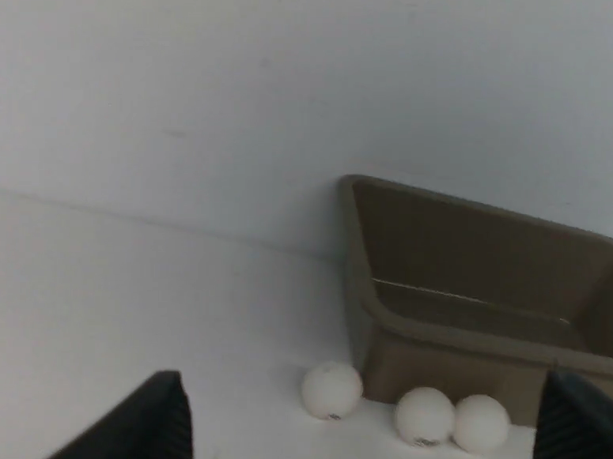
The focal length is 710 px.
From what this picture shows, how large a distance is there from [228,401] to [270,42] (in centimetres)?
28.5

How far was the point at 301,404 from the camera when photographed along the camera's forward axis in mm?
479

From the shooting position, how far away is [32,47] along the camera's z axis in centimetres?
56.0

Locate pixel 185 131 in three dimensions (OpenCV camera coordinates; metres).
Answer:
(-0.101, -0.082, 0.607)

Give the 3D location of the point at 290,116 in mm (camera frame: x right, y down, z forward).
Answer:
(-13, -96, 610)

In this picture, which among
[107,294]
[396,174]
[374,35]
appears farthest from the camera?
[396,174]

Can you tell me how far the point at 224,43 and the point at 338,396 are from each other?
0.294m

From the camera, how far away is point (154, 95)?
0.590 metres

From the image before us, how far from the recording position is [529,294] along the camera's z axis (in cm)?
69.5

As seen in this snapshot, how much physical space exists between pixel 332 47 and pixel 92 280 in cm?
26.1

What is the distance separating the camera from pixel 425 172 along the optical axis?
25.59 inches

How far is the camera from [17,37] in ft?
1.820

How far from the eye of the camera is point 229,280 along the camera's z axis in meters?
0.587

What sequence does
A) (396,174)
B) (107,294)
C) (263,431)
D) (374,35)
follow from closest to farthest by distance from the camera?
1. (263,431)
2. (107,294)
3. (374,35)
4. (396,174)

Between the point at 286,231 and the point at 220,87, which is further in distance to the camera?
the point at 286,231

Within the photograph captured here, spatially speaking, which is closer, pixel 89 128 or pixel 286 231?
pixel 89 128

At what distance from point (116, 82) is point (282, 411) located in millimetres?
295

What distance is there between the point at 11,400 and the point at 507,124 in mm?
451

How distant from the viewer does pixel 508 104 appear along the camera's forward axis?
622mm

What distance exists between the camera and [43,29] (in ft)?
1.817

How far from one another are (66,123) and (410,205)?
0.295 meters

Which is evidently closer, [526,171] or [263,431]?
[263,431]

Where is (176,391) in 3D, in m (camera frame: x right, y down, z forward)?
(-0.019, 0.024, 0.107)
